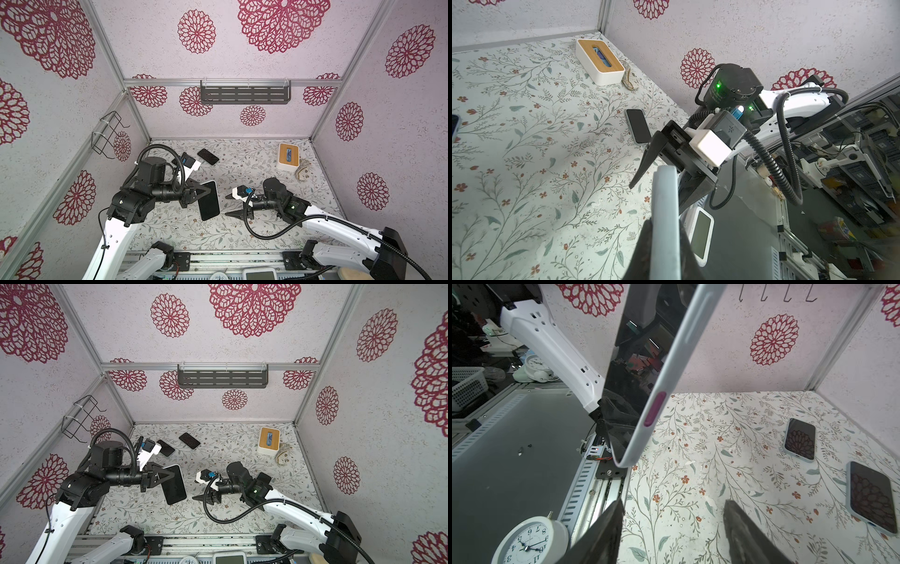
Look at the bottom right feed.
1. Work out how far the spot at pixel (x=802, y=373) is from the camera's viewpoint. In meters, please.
0.676 m, roughly.
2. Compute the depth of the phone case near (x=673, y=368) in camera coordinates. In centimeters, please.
Approximately 6.5 cm.
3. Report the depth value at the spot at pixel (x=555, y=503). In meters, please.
The spot at pixel (x=555, y=503) sits about 0.332 m away.
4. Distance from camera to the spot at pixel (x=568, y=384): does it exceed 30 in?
nope
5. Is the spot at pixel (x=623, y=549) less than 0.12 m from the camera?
nope
